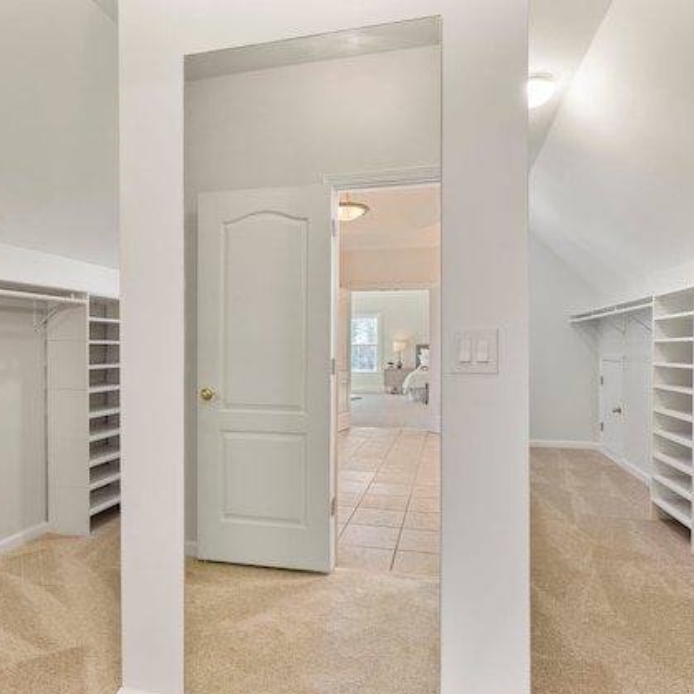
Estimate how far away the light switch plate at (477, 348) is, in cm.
126.7
